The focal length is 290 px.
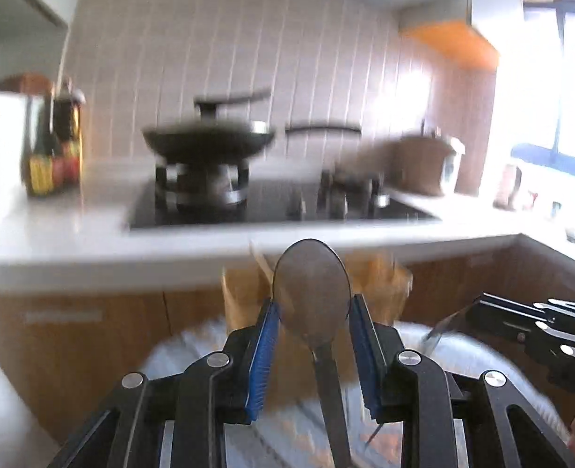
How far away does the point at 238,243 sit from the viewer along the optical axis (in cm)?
40.7

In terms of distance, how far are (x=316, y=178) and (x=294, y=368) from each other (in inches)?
32.66

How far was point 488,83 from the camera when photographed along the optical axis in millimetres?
1043

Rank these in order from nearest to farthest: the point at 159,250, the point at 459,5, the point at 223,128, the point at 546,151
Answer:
1. the point at 159,250
2. the point at 223,128
3. the point at 459,5
4. the point at 546,151

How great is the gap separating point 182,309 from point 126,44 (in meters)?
0.801

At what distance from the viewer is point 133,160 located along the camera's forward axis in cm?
78.9

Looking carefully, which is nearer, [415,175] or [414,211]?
[414,211]

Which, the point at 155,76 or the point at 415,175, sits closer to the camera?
the point at 155,76

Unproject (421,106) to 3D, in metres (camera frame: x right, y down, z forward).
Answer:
(0.594, -0.582, 1.113)

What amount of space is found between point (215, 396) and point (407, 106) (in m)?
1.300

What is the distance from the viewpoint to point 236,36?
29.80 inches

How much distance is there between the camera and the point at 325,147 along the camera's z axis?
102.9cm

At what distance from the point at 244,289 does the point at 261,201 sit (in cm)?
37.6

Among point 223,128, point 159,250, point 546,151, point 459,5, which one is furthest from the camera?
point 546,151

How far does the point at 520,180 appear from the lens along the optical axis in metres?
0.973

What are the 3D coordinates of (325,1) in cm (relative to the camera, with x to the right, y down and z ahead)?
(11.5, -84.9, 79.2)

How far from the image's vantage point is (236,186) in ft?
2.209

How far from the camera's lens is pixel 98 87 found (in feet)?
2.145

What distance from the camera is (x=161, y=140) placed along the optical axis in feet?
1.633

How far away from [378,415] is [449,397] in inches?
0.79

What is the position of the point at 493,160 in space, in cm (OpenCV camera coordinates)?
(105.0, -38.5, 117.0)

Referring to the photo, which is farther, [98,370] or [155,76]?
[155,76]

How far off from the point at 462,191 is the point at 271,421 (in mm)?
1457
